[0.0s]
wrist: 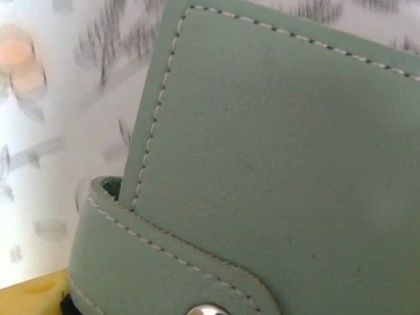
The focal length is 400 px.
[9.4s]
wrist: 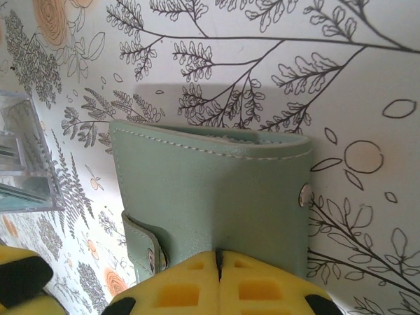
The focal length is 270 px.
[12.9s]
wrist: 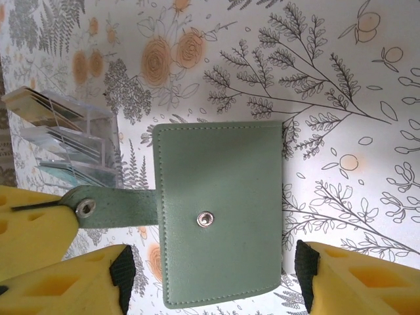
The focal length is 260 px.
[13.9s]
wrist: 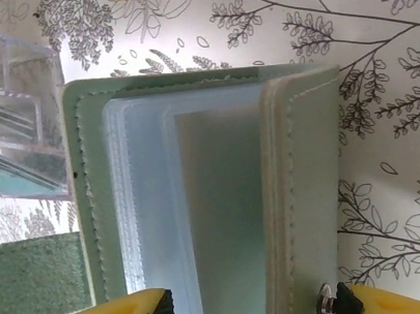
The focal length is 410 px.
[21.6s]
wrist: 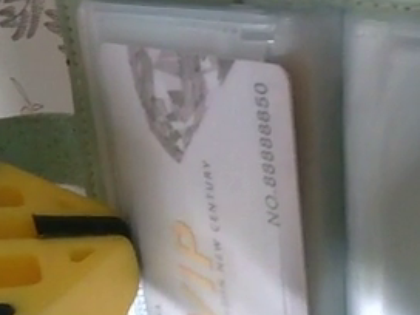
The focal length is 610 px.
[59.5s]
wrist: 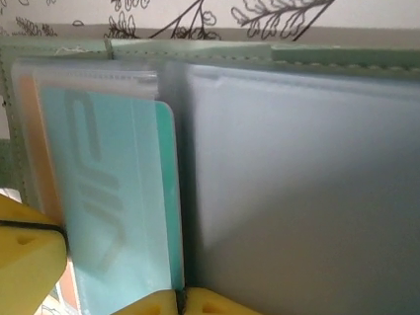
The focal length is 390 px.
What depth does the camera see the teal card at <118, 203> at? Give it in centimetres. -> 9.7 cm.
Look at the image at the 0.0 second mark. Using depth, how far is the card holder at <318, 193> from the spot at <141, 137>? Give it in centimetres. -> approx 3.1 cm
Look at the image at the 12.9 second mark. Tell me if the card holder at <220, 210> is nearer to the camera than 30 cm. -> yes
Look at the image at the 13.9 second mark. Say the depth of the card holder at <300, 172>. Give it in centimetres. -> Estimated at 8.5 cm.
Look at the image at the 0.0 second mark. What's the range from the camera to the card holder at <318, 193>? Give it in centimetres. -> Somewhere near 6.2 cm.
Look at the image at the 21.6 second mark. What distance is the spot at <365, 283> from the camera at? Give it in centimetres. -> The spot at <365, 283> sits about 10.7 cm away.
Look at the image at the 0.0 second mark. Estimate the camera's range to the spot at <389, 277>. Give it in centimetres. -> Around 6.2 cm.
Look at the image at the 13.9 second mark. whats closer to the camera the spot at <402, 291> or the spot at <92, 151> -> The spot at <92, 151> sits closer.
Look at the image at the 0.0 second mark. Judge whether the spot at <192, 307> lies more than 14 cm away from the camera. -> no
